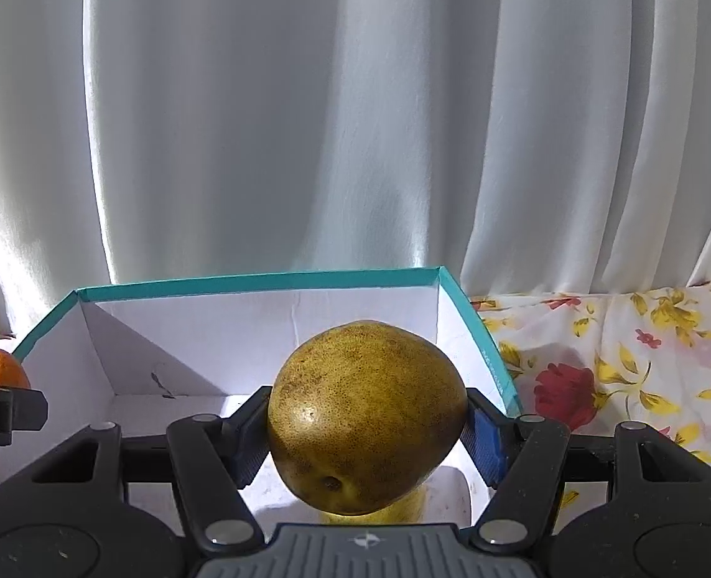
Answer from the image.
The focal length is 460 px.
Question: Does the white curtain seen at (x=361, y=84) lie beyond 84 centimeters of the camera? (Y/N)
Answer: N

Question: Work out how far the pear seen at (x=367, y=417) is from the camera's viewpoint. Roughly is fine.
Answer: 10 centimeters

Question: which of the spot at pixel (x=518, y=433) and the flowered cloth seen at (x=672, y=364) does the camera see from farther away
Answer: the flowered cloth seen at (x=672, y=364)

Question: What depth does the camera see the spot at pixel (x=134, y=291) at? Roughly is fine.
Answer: 31 centimeters

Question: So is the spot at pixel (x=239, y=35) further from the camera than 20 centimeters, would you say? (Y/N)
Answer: Y

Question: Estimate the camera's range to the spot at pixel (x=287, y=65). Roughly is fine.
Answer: 34 centimeters

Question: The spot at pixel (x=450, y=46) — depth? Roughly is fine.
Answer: 33 centimeters

